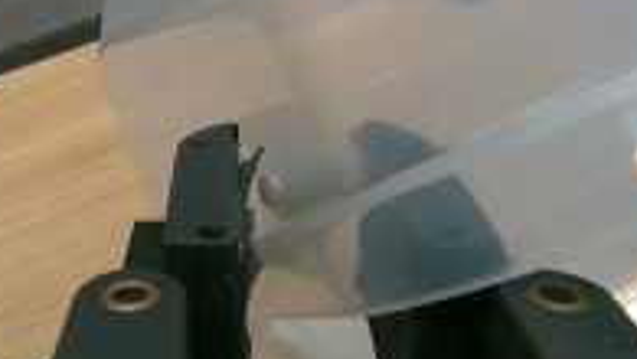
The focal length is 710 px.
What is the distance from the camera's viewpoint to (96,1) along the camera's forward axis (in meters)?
1.49

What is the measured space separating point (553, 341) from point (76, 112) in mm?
404

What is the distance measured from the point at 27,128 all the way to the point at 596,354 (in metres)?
0.41

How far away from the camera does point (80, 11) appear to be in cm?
146.5

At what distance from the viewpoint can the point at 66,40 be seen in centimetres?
139.7

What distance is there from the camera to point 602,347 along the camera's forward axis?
0.07 meters

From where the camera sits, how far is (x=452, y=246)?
3.17 inches

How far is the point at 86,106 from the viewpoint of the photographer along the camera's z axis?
434 mm

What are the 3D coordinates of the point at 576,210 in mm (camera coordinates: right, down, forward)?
(26, 3, 77)

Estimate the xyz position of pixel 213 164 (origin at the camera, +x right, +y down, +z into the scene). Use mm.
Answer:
(-15, -2, 96)

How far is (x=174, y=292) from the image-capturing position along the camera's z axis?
7.1 centimetres

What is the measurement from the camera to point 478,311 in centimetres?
8.2

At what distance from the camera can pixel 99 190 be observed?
1.278ft

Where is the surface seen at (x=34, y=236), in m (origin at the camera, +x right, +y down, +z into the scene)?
(-0.152, 0.031, 0.365)
